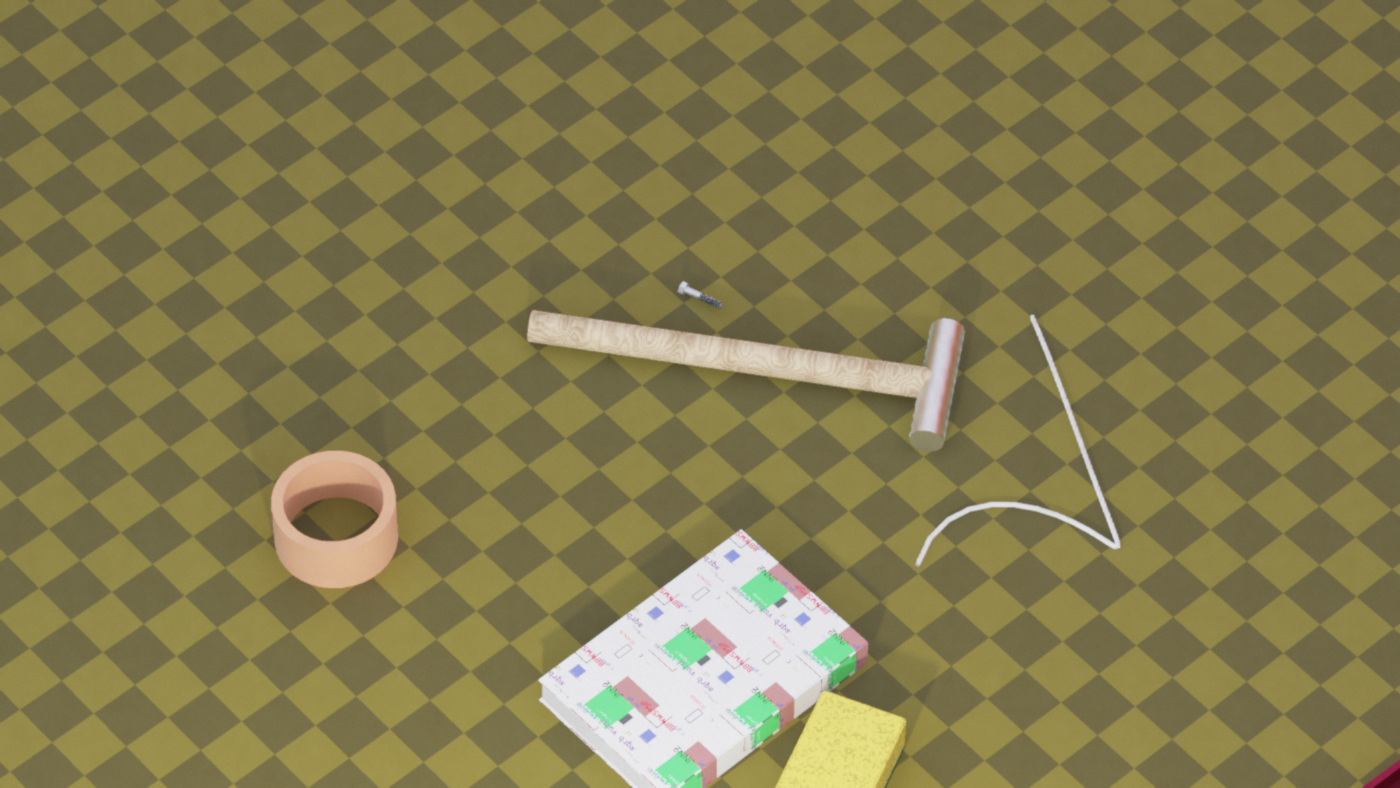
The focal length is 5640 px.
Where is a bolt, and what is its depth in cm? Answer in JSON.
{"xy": [698, 295], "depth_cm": 441.9}
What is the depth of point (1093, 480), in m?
4.317
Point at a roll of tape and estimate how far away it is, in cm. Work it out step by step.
Position in the image: (332, 483)
Edge pixels: (330, 451), (339, 587)
Size in pixels = √((339 - 330)² + (587 - 451)²) = 136 px
Actual size ≈ 10.5 cm
Depth = focal length × actual size / size in pixels = 5640 × 10.5 / 136 = 435.4 cm
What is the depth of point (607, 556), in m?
4.276
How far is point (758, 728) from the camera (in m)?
4.154
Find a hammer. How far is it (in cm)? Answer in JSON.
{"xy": [781, 362], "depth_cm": 435.9}
